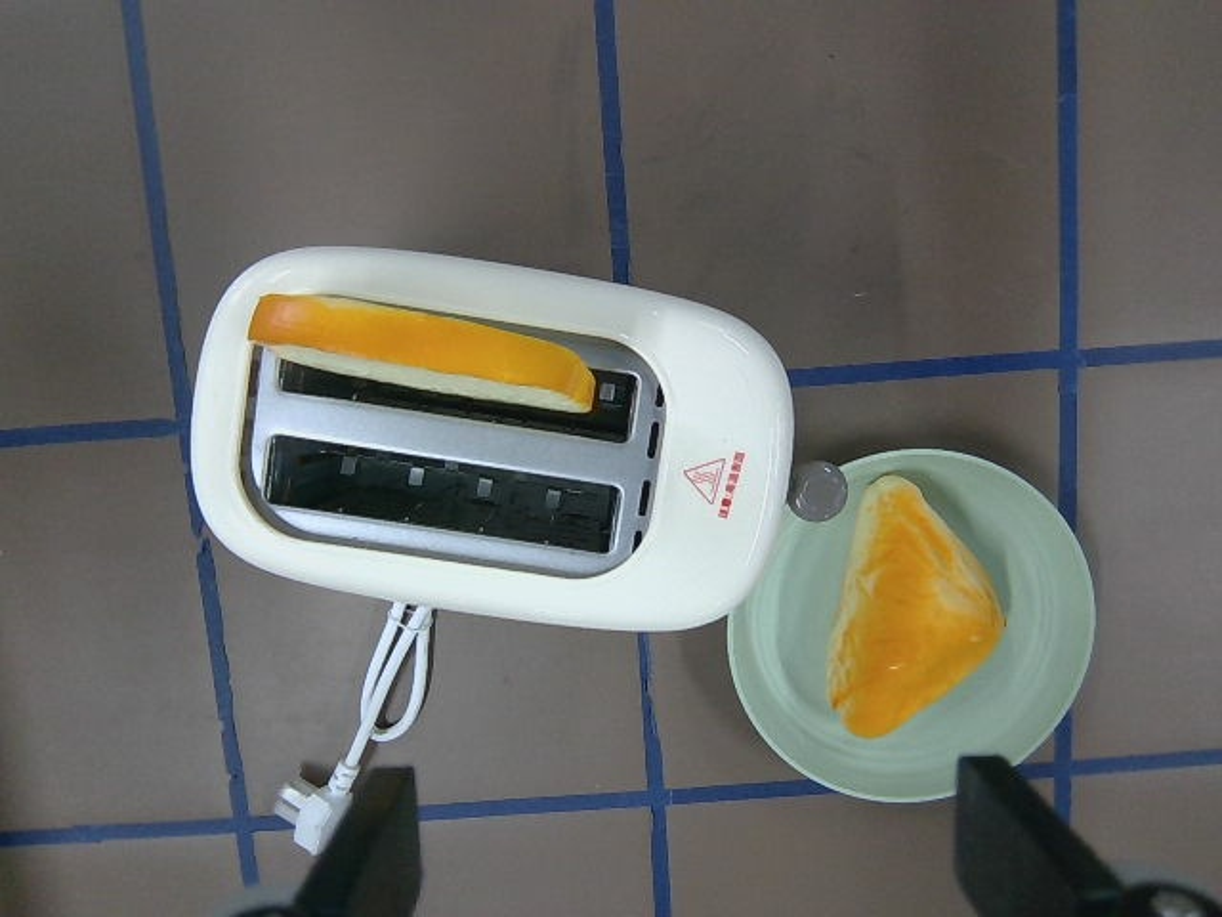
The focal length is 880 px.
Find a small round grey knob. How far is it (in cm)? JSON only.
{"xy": [818, 491], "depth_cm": 34.7}
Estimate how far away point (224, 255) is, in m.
0.474
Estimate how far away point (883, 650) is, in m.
0.456
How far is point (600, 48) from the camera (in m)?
0.458
